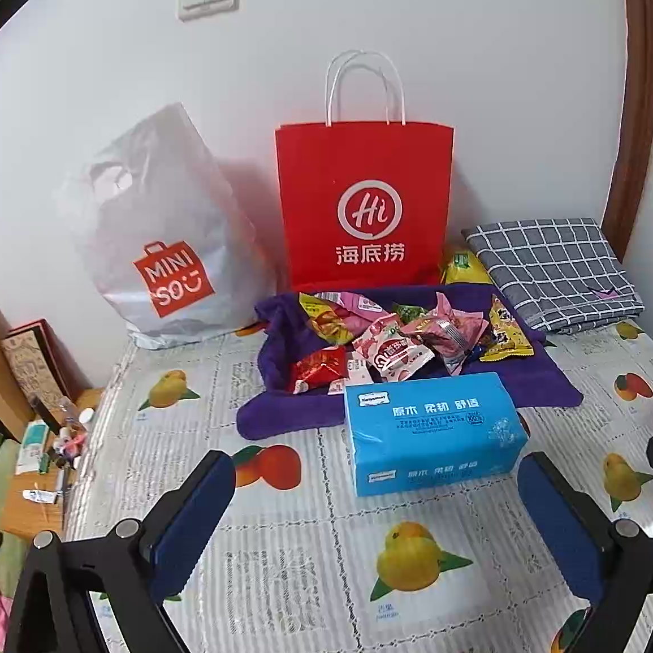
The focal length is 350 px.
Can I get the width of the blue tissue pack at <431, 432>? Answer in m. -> 0.098 m
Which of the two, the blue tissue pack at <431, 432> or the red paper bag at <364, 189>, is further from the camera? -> the red paper bag
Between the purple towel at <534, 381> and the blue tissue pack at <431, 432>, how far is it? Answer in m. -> 0.161 m
